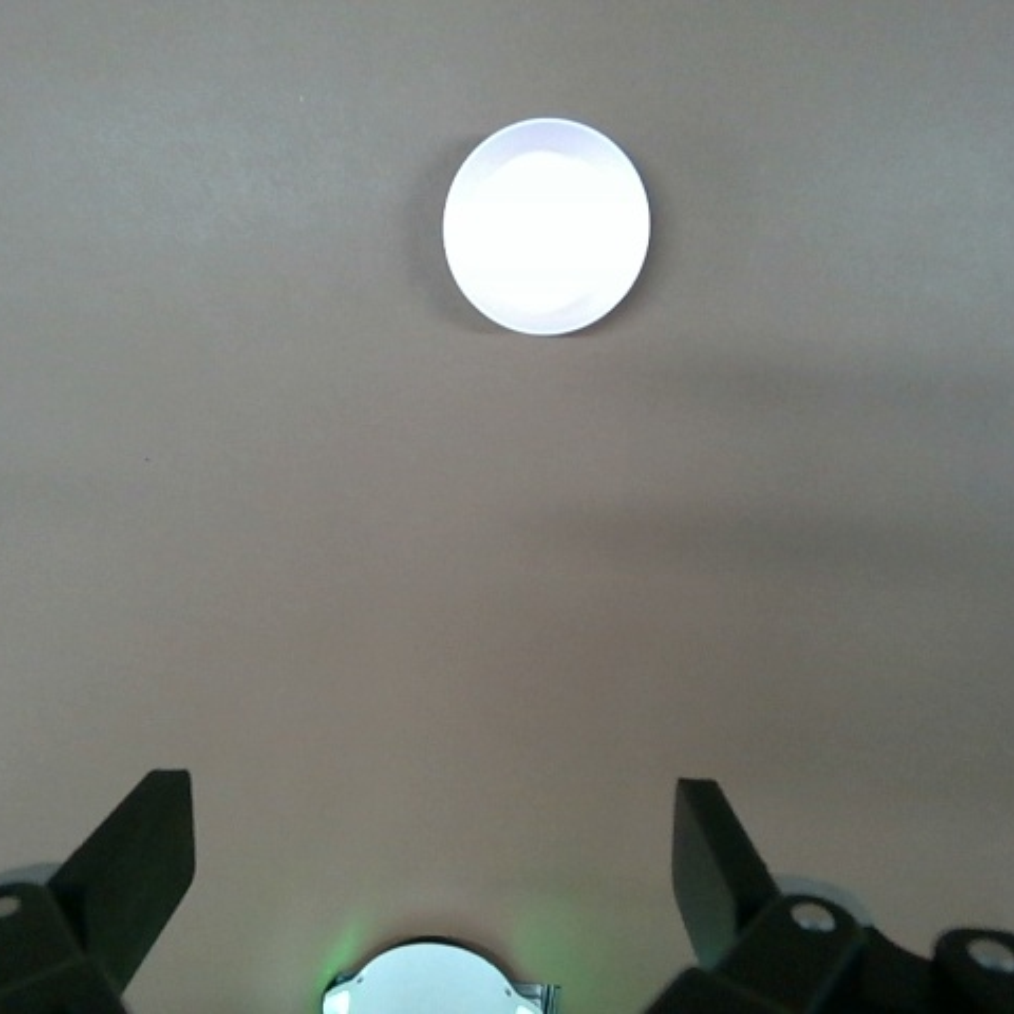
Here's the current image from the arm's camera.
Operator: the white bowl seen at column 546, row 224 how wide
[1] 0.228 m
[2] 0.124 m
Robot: 2
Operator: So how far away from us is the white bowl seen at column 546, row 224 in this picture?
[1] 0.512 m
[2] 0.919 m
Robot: 1
